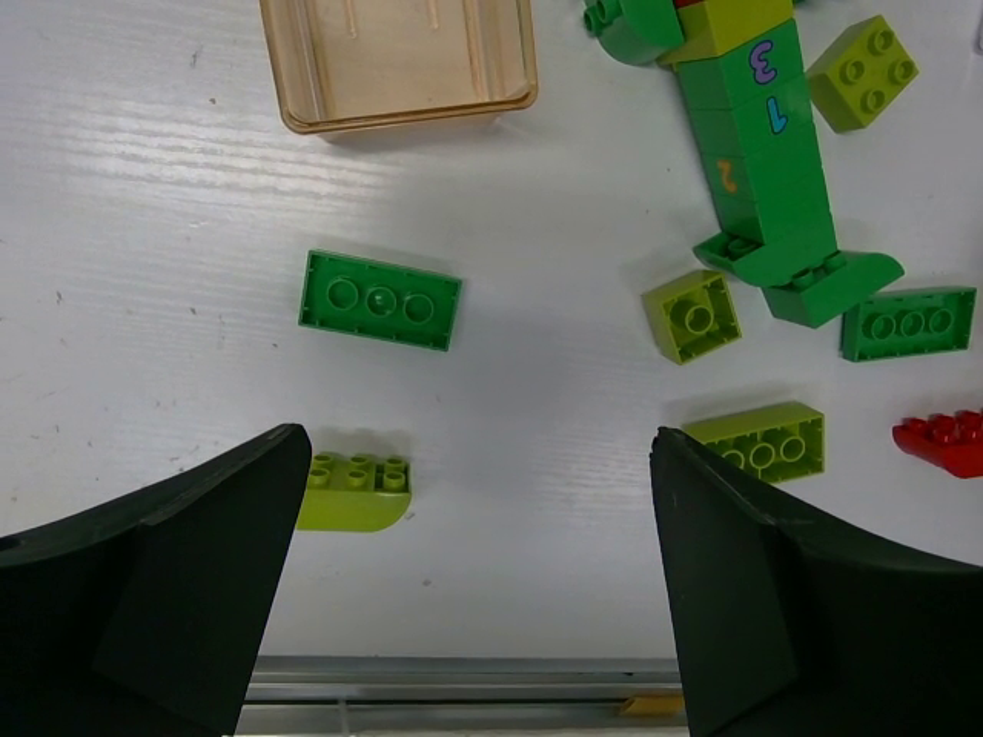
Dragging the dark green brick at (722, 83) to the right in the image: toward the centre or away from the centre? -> away from the centre
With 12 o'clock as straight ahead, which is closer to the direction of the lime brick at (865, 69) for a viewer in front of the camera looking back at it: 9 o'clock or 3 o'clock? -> 9 o'clock
